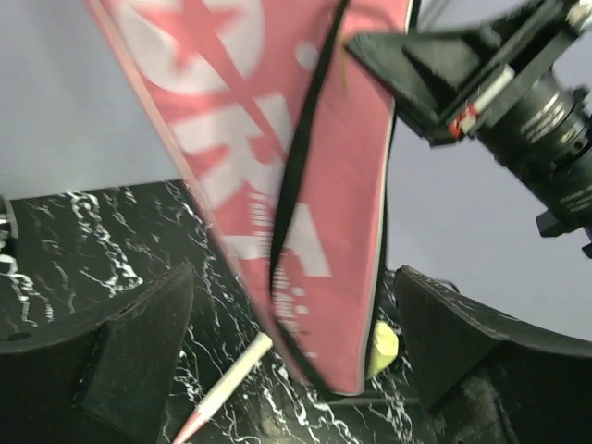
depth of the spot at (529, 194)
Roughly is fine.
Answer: Roughly 74 cm.
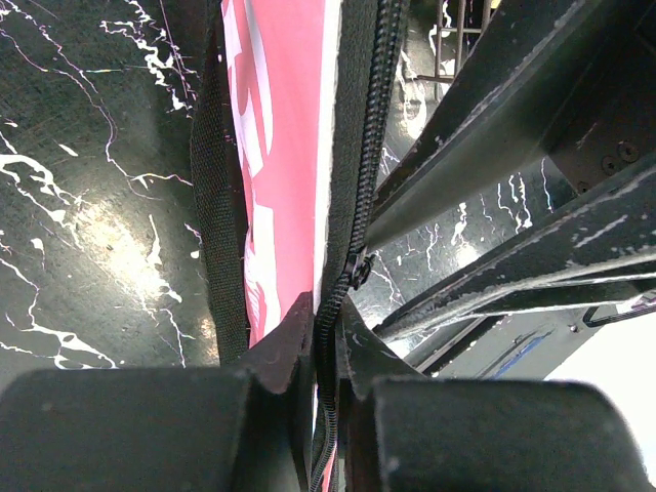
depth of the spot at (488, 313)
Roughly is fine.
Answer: Roughly 12 cm.
